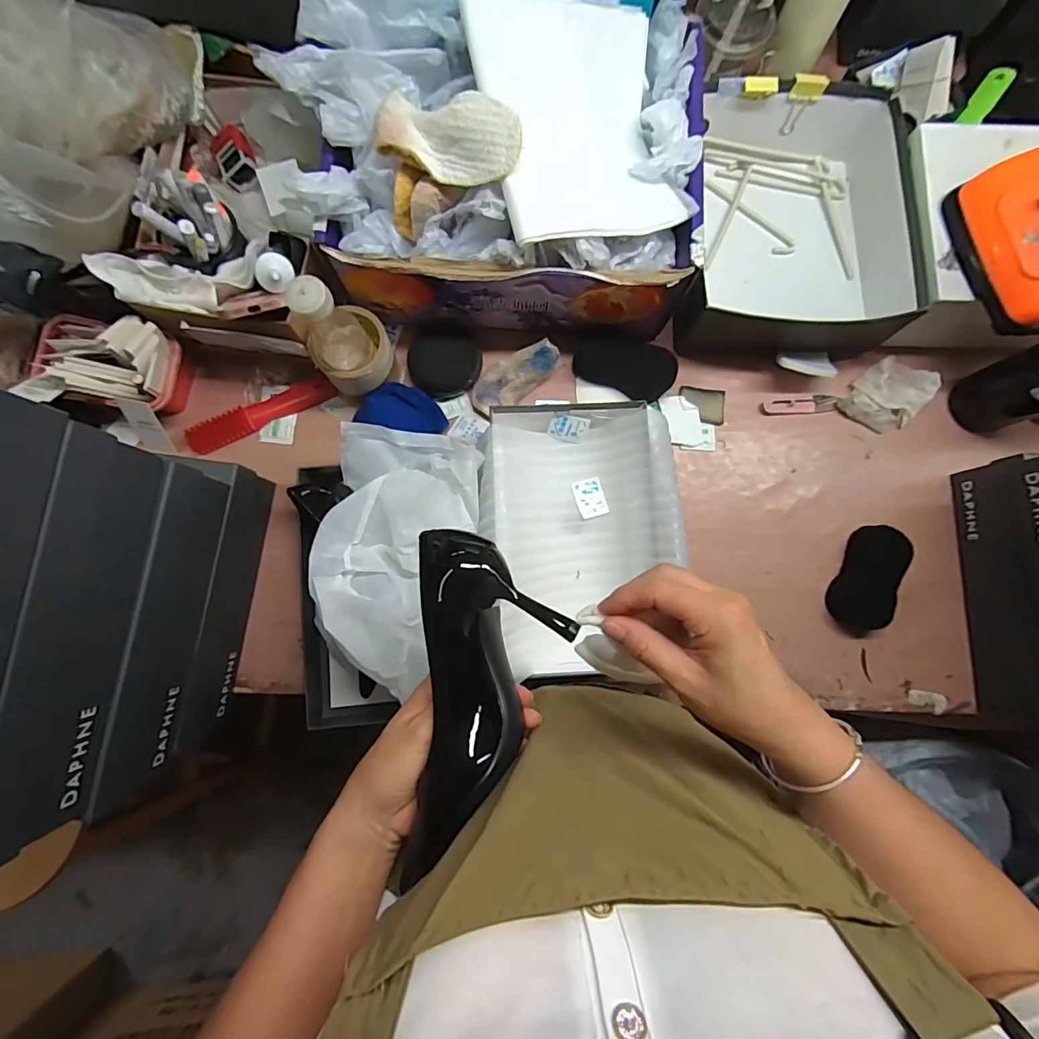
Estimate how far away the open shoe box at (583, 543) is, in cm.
56.0
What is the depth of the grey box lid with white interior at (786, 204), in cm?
62.5
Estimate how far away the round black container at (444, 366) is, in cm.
62.0
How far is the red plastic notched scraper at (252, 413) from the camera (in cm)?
62.6
